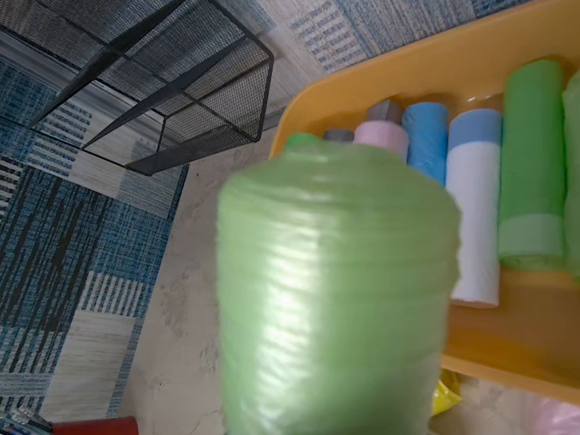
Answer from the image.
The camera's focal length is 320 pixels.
Pick the farther one: the box seen at 562,340 or the point at 103,333.
[A] the point at 103,333 [B] the box seen at 562,340
Answer: A
quick q: the point at 32,67 farther from cam than the point at 201,37?
[A] No [B] Yes
Answer: B
Compute the depth of the point at 424,22 in camera coordinates.
[A] 24.2 cm [B] 36.7 cm
Answer: B
Depth of the point at 522,336 from the viewer?
[A] 21.7 cm [B] 40.7 cm [C] 11.6 cm
Answer: A
Give the range difference of the point at 181,386 relative to the point at 481,43.
[A] 23.9 cm [B] 10.9 cm
Answer: A
how far between the box seen at 562,340 and the point at 424,22
[A] 143.0 cm [B] 33.4 cm [C] 16.1 cm [D] 69.1 cm
Answer: B
